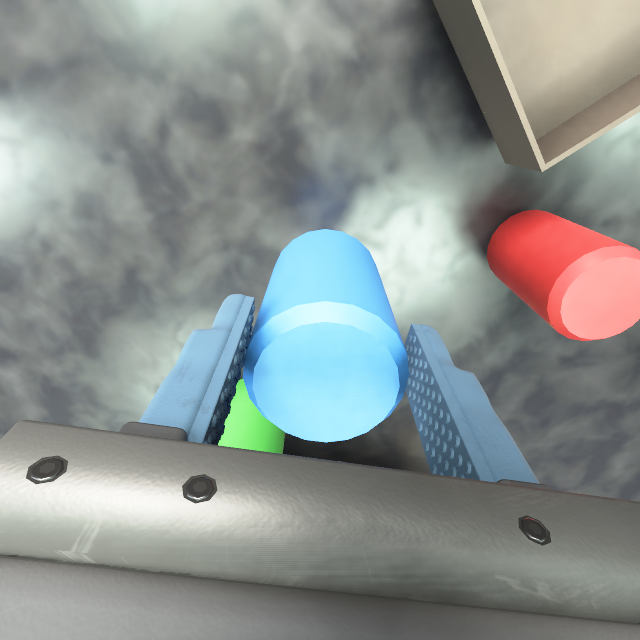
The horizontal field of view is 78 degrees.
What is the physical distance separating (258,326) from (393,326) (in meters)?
0.047

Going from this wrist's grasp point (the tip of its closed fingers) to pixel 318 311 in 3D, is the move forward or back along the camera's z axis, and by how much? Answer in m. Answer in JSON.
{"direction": "back", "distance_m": 0.025}

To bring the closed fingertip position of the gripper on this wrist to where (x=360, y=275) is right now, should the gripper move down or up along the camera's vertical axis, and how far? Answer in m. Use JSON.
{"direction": "up", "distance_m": 0.023}

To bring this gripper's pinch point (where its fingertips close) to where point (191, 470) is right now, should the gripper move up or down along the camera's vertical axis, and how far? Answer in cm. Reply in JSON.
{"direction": "down", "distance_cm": 1.7}

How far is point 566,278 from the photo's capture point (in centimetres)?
22.0

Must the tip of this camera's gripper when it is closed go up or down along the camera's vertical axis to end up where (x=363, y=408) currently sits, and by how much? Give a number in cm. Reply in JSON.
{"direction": "down", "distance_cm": 2.7}

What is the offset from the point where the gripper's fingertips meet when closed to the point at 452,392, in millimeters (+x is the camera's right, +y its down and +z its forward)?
(34, 16, -39)

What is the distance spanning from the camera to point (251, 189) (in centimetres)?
29.7

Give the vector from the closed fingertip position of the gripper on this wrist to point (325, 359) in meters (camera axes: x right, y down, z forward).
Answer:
(-0.002, 0.008, -0.020)

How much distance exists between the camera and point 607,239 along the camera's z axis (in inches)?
8.90

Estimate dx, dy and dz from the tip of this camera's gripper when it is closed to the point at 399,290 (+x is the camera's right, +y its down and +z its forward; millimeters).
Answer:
(63, -30, 182)

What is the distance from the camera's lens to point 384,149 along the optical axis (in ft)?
0.934

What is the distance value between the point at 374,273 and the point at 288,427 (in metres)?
0.080

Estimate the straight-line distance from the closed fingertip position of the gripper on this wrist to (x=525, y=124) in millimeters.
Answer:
161

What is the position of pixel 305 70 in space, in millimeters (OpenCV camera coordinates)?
(-10, -166, 263)

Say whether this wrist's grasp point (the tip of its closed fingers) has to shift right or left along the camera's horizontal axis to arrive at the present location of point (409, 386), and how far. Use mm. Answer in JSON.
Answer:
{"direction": "right", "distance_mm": 28}

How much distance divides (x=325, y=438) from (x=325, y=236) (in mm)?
101

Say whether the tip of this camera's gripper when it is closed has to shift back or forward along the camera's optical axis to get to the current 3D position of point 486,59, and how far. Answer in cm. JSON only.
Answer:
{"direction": "forward", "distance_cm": 5.3}

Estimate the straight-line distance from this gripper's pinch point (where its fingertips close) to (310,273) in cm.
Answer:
2.4

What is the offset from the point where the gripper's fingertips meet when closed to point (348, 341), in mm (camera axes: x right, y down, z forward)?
(6, 2, -24)
